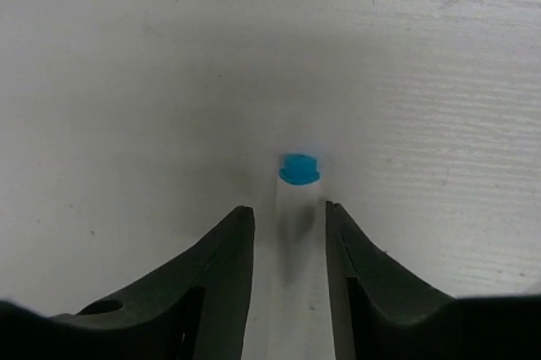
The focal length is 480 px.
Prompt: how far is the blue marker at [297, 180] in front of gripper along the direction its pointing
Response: About 0.9 cm

